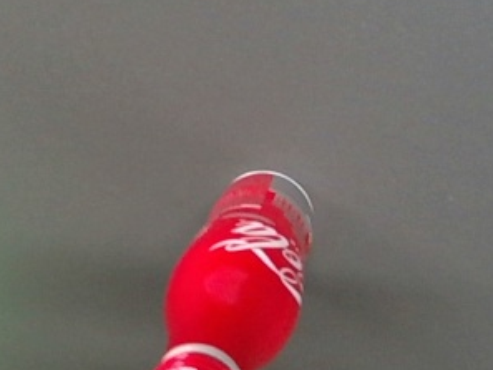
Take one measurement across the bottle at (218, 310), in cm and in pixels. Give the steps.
True size ≈ 4.6 cm
Edge pixels: (167, 285), (285, 344)
Size in the image = √((285 - 167)² + (344 - 285)²) = 132 px
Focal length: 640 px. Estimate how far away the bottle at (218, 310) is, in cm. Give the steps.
Distance from the camera = focal length · true size / size in the image = 640 · 4.6 / 132 = 22.3 cm
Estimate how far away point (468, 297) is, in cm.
33.0
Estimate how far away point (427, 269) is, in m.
0.33
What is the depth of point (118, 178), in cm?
35.3
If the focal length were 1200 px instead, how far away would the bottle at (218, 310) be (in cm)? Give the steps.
Distance from the camera = focal length · true size / size in the image = 1200 · 4.6 / 132 = 41.8 cm
